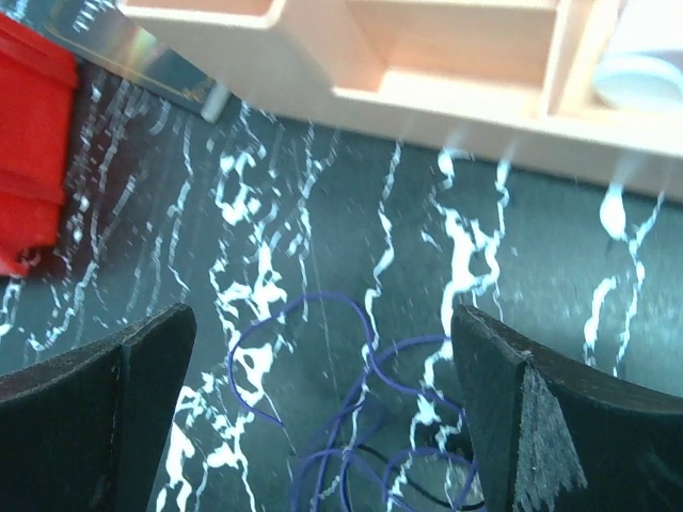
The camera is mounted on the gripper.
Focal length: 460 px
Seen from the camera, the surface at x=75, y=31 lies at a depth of 34.3 centimetres.
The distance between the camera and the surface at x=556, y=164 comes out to 17.4 centimetres.
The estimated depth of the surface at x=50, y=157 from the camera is 32.0 centimetres.
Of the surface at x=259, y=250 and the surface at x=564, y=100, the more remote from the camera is the surface at x=259, y=250.
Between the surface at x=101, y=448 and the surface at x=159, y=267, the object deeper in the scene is the surface at x=159, y=267.
